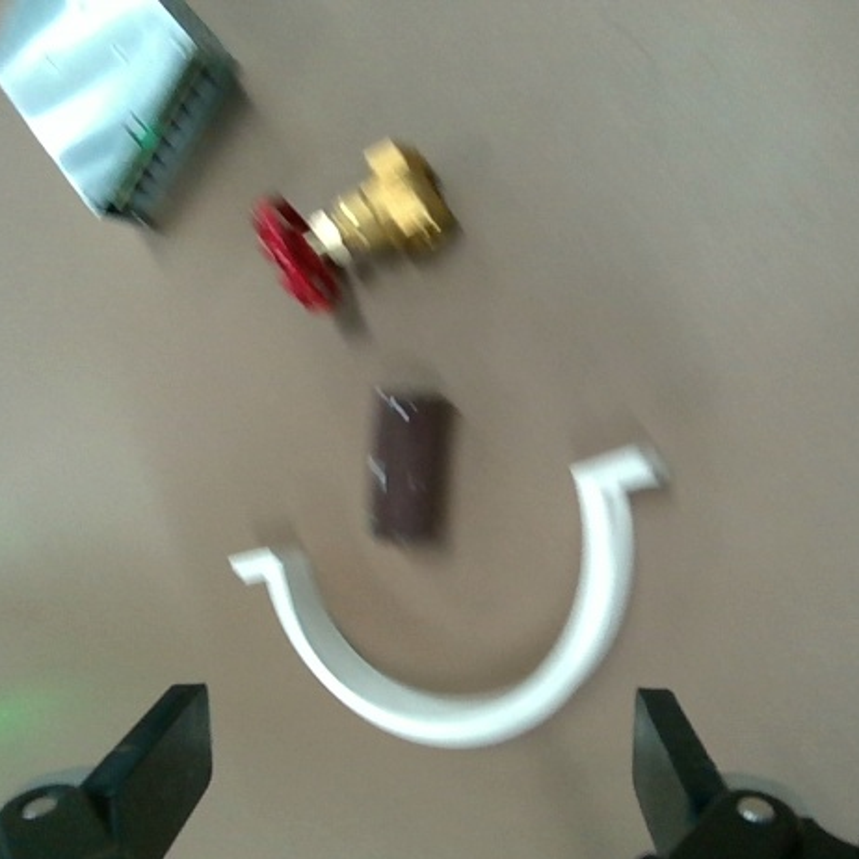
(1) Cutting away the image from the top down, is the brown block at (x=408, y=465) gone before the white curved clip at (x=462, y=720)?
Solution: yes
(2) Which way, right or left, should the robot turn its wrist to bring the grey metal box at (x=108, y=93) to the middle of the picture?
Solution: left
